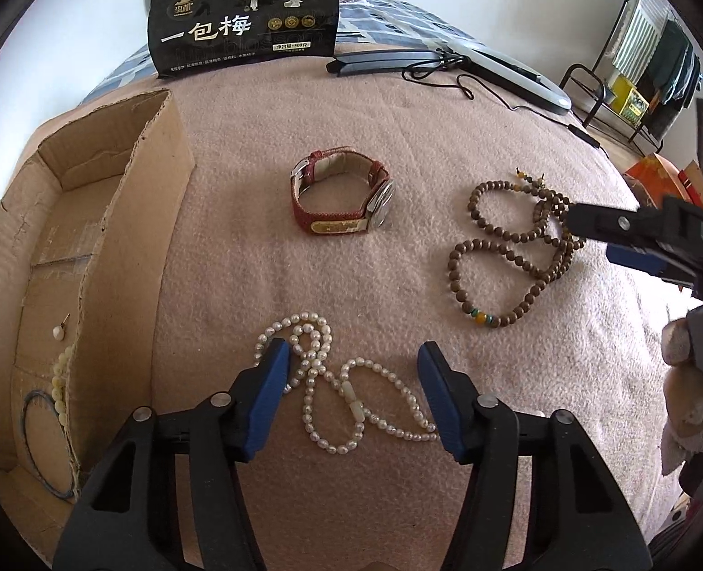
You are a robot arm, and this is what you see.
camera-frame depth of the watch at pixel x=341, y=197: 16.2 cm.
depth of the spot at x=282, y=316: 12.8 cm.
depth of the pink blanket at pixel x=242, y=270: 13.5 cm.
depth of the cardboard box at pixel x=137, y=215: 9.3 cm.
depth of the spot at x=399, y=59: 24.6 cm.
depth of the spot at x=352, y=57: 22.5 cm.
